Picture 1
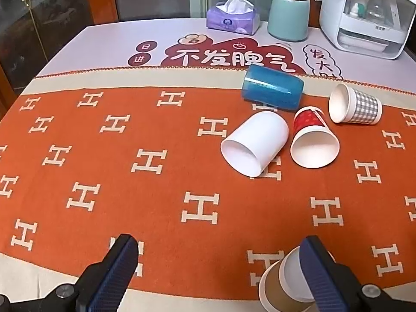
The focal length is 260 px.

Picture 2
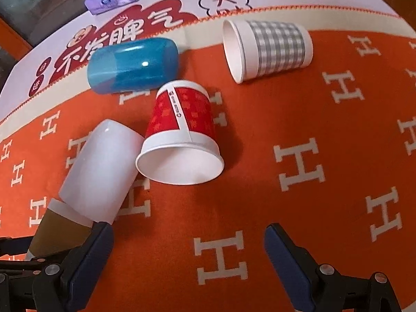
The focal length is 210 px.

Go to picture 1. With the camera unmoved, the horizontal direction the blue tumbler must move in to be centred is left.
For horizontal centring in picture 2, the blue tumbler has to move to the right.
